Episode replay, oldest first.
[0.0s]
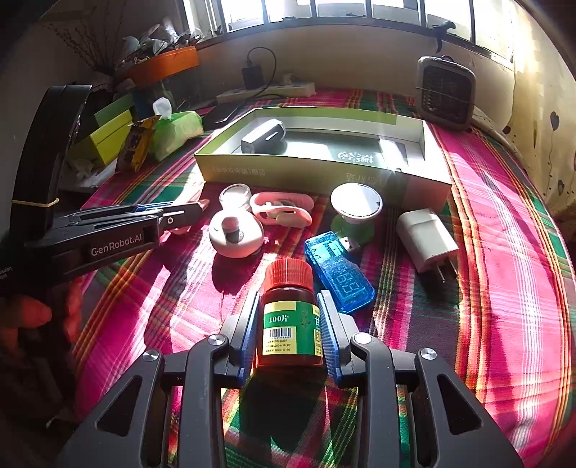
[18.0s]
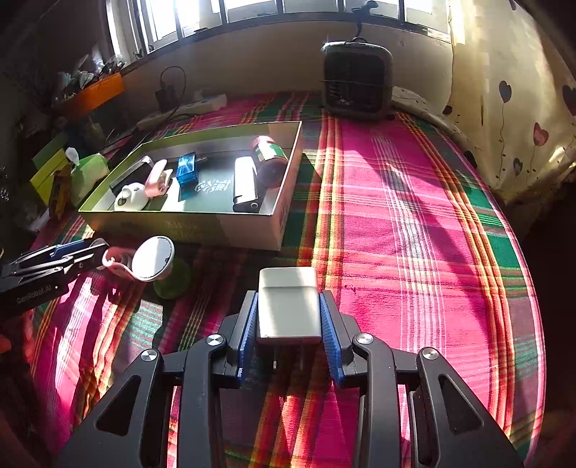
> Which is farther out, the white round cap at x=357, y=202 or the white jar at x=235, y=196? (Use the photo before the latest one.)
the white jar
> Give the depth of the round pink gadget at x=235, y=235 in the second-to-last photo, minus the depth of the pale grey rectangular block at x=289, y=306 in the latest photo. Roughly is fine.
4 centimetres
